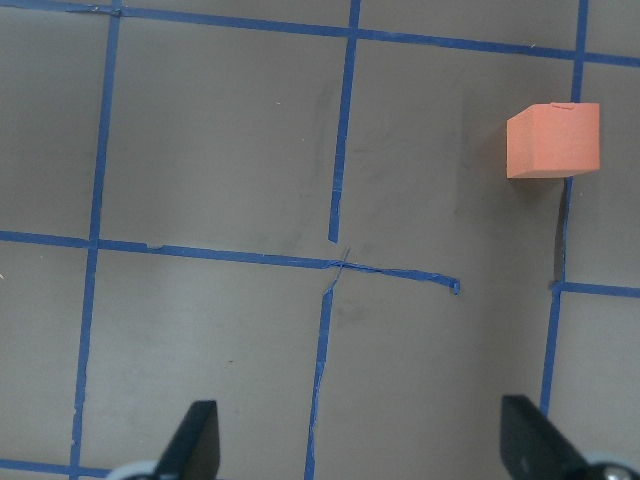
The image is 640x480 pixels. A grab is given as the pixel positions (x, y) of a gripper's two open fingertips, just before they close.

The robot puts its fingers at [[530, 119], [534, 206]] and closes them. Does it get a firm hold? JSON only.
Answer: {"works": false, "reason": "finger_hits_object"}

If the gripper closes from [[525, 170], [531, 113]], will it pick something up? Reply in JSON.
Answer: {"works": false, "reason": "too_narrow"}

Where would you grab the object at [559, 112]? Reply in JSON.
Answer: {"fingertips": [[542, 100], [553, 186]]}

